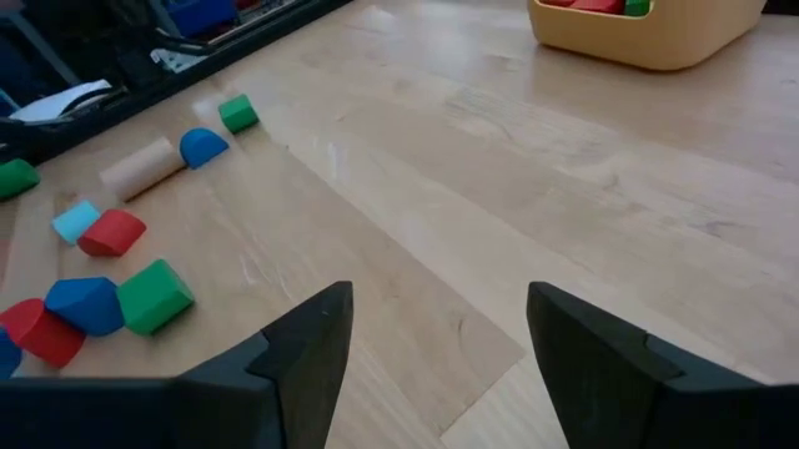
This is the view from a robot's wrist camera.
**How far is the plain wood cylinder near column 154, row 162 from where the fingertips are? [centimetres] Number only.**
33.2

